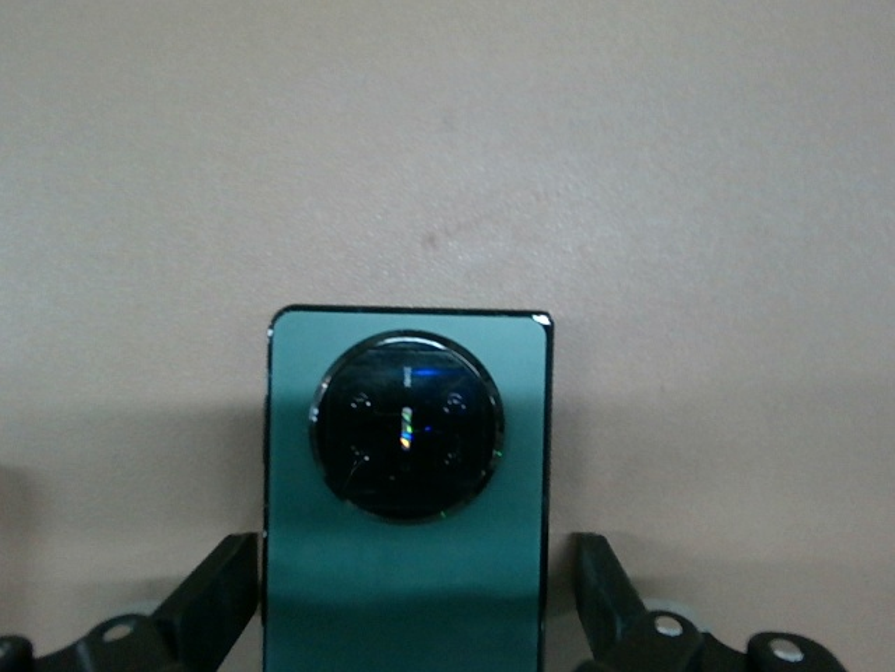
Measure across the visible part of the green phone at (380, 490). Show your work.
Real span ≈ 6.7 cm
Edges: (266, 488), (547, 495)
Apparent span = sqrt((547 - 266)^2 + (495 - 488)^2) = 281 px
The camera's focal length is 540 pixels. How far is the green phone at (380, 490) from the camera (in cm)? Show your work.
Distance from the camera = focal length * real span / apparent span = 540 * 6.7 / 281 = 12.9 cm
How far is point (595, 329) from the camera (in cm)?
14.3
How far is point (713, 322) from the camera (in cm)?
14.4
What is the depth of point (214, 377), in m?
0.140
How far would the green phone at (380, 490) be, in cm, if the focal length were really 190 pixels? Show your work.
Distance from the camera = focal length * real span / apparent span = 190 * 6.7 / 281 = 4.5 cm
